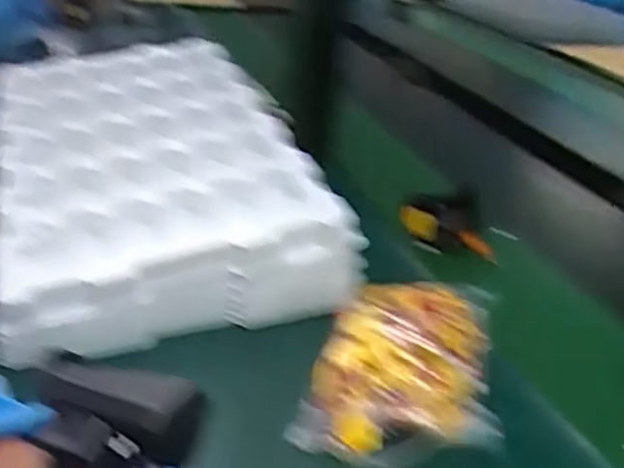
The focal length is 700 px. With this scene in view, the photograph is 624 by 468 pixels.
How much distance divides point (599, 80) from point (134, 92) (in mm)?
740

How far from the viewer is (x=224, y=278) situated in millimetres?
488

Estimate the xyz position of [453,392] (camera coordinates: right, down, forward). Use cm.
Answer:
(8.4, 9.5, 41.5)

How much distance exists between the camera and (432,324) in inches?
18.03

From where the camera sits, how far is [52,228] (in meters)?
0.52

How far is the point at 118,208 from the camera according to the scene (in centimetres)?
53.6

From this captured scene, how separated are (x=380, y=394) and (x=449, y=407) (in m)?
0.04

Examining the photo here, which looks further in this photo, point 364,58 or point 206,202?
point 364,58

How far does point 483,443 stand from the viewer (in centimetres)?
37.6

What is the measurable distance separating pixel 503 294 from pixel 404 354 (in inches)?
4.02

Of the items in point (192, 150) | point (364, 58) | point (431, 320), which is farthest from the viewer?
point (364, 58)

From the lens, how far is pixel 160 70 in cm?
77.9

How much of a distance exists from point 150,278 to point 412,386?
19.3cm

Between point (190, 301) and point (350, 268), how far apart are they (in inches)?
4.75

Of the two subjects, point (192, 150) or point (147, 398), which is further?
point (192, 150)

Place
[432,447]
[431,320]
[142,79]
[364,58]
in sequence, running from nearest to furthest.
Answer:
[432,447] < [431,320] < [142,79] < [364,58]

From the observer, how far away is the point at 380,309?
0.48 metres

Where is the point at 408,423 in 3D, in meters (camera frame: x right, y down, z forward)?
(0.054, 0.106, 0.390)

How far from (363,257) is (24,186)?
11.09 inches

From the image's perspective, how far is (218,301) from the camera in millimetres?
501

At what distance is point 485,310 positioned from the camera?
19.13 inches

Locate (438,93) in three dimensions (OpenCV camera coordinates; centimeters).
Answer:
(21.0, -23.2, 115.0)

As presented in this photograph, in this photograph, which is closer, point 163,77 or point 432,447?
point 432,447
